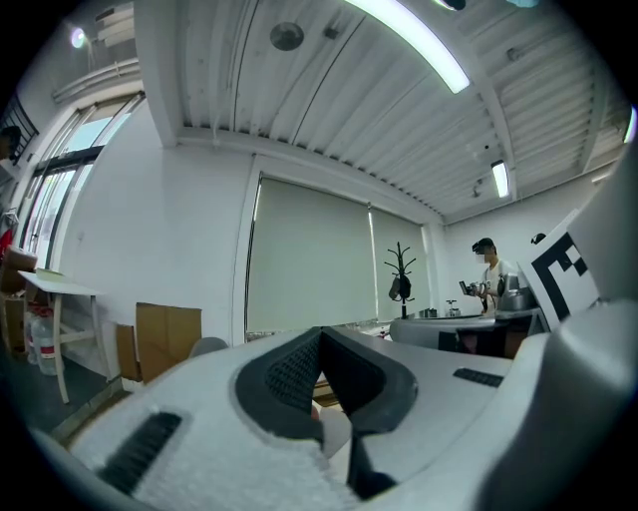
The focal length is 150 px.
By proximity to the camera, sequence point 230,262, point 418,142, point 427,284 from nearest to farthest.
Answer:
point 230,262
point 418,142
point 427,284

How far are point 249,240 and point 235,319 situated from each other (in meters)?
0.761

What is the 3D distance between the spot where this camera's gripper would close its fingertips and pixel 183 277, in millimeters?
1409

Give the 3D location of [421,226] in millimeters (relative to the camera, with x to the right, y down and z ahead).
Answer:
(2246, -640, 2915)

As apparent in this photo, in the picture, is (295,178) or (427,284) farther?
(427,284)

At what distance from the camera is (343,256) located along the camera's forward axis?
1876mm

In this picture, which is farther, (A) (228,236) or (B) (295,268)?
(B) (295,268)

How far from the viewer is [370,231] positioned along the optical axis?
217.1 centimetres

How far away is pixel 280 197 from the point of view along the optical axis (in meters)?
1.676

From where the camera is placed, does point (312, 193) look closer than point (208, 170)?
No

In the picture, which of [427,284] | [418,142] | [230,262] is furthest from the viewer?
[427,284]

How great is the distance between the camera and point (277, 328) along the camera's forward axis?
55.19 inches

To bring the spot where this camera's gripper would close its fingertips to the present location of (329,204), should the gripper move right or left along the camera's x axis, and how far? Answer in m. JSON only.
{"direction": "right", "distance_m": 0.133}

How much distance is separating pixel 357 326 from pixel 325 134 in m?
2.340

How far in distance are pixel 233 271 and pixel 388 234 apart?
7.357 feet

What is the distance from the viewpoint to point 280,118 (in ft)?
3.967

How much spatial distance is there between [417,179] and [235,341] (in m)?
3.163

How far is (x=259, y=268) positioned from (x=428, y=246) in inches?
125.87

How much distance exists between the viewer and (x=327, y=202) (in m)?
1.935

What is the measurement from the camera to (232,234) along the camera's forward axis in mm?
1226

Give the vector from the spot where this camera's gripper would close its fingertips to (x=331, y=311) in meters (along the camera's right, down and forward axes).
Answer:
(0.137, 0.602, 1.563)

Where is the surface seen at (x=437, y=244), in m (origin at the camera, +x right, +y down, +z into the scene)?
(2.554, -0.241, 2.769)

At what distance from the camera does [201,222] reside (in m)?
1.117

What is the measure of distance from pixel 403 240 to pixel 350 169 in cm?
153.5

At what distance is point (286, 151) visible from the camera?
151.6 cm

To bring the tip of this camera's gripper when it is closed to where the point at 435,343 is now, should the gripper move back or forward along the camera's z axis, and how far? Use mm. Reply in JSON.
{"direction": "back", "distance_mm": 21}

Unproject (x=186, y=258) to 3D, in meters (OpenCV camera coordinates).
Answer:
(-1.091, 0.032, 1.015)
